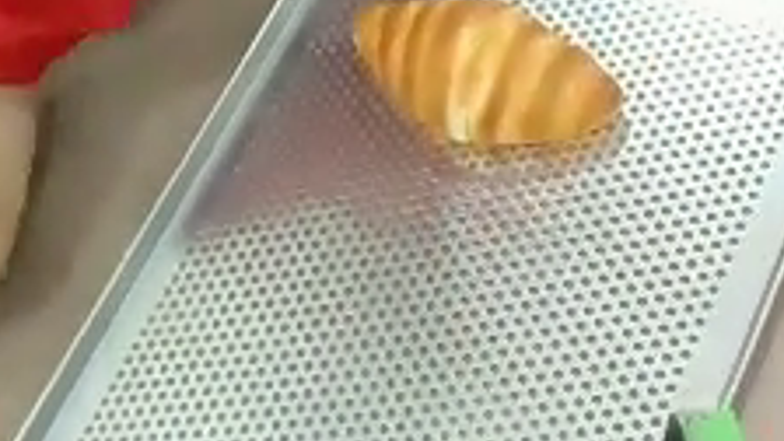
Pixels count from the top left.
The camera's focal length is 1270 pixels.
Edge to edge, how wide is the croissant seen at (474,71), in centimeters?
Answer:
approx. 6.8 cm
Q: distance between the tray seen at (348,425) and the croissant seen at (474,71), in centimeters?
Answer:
approx. 17.4 cm
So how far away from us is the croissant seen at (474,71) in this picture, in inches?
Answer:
approx. 23.2 in
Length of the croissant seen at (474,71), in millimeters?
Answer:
approx. 118 mm
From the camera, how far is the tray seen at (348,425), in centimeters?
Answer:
approx. 56.6 cm
